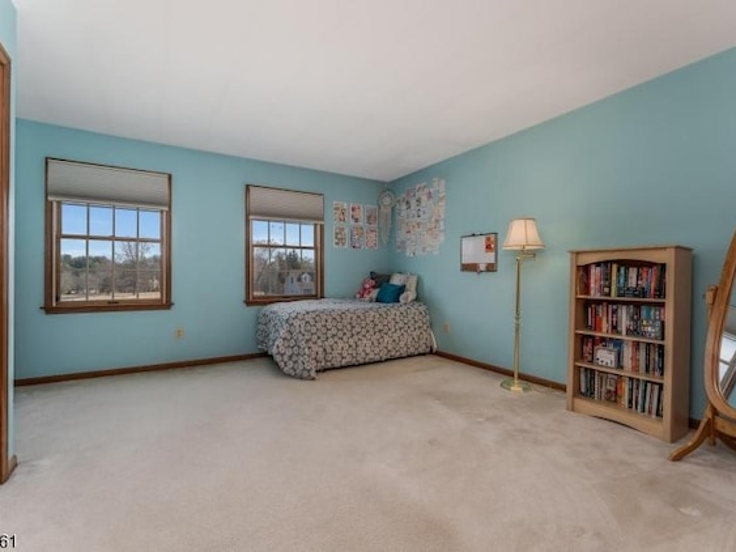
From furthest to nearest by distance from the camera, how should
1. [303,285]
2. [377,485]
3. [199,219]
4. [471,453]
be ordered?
[303,285], [199,219], [471,453], [377,485]

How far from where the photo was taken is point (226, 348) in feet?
14.5

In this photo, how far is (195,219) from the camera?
4.23 meters

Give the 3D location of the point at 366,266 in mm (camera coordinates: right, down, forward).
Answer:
(-20, -143, 5422)

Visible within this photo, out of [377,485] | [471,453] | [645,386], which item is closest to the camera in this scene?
[377,485]

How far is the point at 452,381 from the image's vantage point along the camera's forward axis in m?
3.59

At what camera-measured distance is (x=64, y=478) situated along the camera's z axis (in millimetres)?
1872

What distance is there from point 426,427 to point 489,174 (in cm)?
274

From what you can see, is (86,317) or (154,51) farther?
(86,317)

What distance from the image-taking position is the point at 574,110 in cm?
321

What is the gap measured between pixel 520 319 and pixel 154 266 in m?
3.90

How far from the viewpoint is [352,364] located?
163 inches

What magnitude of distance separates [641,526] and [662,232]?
6.70 ft

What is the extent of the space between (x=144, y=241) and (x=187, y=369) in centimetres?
147

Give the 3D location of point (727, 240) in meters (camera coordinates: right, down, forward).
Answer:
(2.31, -0.23, 2.41)

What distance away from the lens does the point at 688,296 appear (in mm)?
2480

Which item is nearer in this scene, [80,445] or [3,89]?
[3,89]

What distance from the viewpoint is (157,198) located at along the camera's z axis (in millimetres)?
4034

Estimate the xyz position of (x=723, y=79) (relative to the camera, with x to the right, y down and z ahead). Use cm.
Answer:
(227, -126, 240)

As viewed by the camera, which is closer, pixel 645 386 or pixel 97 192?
pixel 645 386

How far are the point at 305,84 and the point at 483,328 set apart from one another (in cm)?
295

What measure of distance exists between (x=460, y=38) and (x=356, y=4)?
668 mm

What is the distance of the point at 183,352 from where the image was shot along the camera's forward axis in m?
4.16
